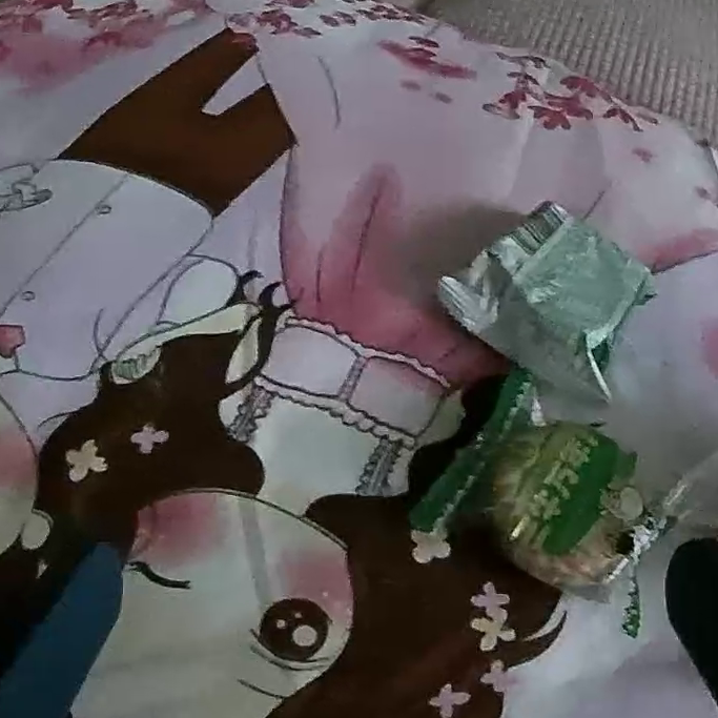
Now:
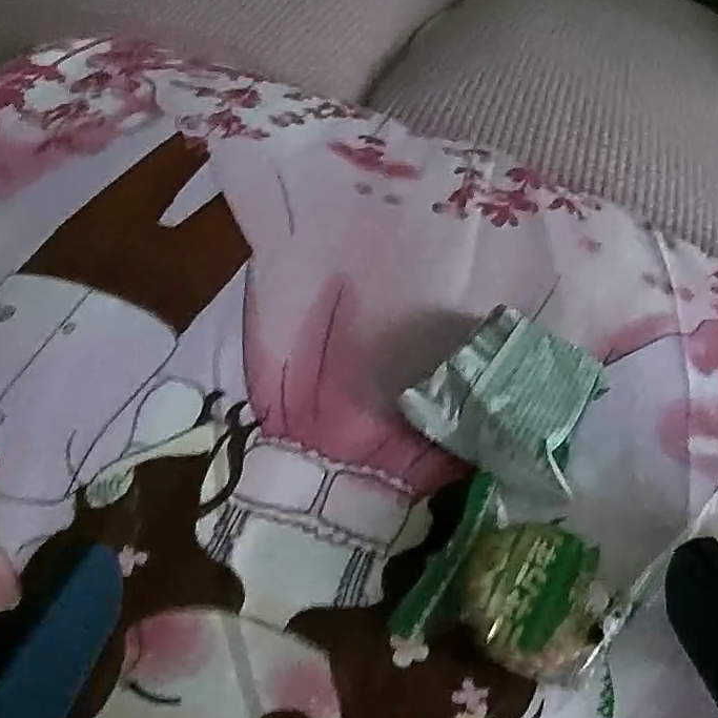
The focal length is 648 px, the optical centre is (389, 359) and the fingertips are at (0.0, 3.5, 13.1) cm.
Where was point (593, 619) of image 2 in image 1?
[624, 528]
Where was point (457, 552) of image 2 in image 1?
[487, 447]
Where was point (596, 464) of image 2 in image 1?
[637, 371]
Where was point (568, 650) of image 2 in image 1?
[595, 557]
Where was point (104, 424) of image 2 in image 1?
[134, 301]
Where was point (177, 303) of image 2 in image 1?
[215, 186]
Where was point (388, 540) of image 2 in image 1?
[416, 431]
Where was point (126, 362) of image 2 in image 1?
[160, 242]
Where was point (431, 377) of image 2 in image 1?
[470, 267]
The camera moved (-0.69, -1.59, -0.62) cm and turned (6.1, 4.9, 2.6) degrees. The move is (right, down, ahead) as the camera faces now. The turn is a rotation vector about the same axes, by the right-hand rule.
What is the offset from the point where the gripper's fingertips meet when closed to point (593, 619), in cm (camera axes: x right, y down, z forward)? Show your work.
Same point in image 1: (624, 528)
Lens distortion: too large to triangulate
Depth by eye ~ 18.6 cm
Right of the camera ~ 6.5 cm
Down from the camera ~ 8.2 cm
Offset = (right, down, depth) - fingertips = (6.5, 8.2, 18.6) - (0.0, 3.5, 13.1) = (6.5, 4.7, 5.5) cm
Is that point where the fingertips would close? no
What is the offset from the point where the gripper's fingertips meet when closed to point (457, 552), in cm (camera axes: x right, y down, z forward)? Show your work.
Same point in image 1: (487, 447)
Lens distortion: too large to triangulate
Depth by eye ~ 20.0 cm
Right of the camera ~ 2.2 cm
Down from the camera ~ 6.2 cm
Offset = (right, down, depth) - fingertips = (2.2, 6.2, 20.0) - (0.0, 3.5, 13.1) = (2.2, 2.7, 6.9) cm
Is that point where the fingertips would close? no
